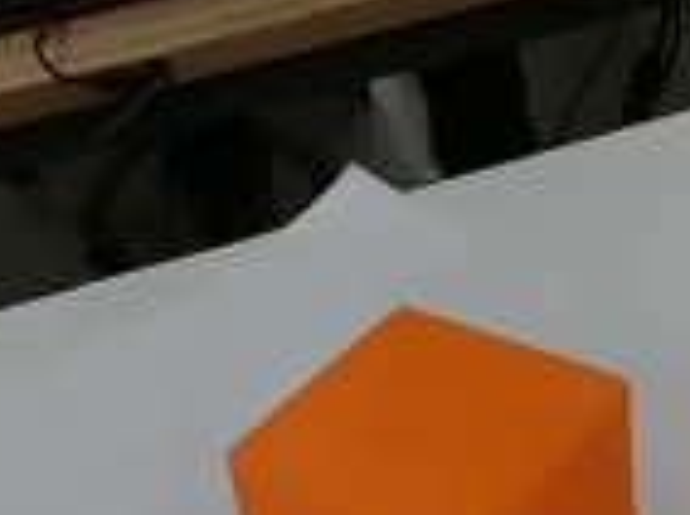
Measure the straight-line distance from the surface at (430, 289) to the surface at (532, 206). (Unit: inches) My estimate is 10.6in.
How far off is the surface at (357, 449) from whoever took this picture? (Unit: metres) The camera is 0.251m from the surface at (357, 449).
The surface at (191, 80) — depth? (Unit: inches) About 44.4in from the camera.
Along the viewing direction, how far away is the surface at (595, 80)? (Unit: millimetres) 2131mm, roughly.
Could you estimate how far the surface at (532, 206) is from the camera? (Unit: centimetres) Looks like 62.3cm.
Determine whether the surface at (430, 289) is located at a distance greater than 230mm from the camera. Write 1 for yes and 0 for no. 1
